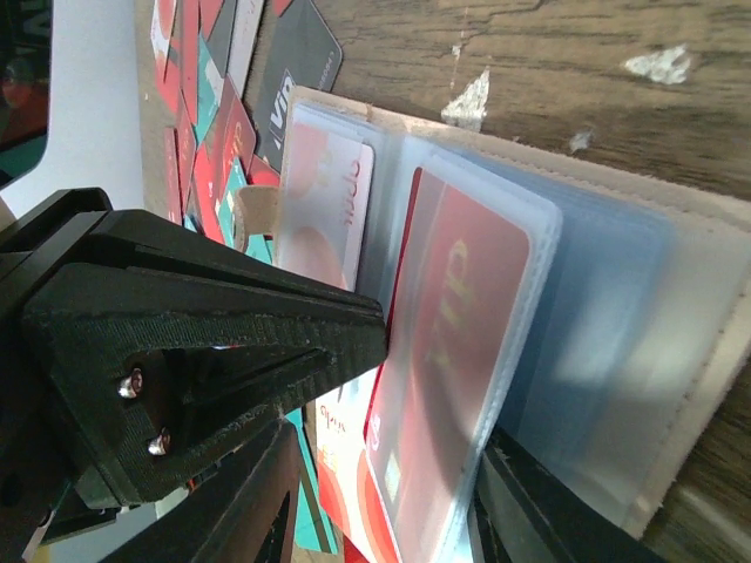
[request] If both were identical tools, which would look smaller to this wrist camera, the black card at (306,53) or the red VIP card at (185,140)?
[a] the black card
[b] the red VIP card
[reply] [b]
[request] To turn away from the red VIP card at (185,140), should the wrist camera pan left or right?
[a] left
[b] right
[reply] [b]
[request] Reading the scene right to left like a line of text, which comes first, the red VIP card at (185,140) or the black card at (306,53)?
[a] the red VIP card
[b] the black card
[reply] [b]
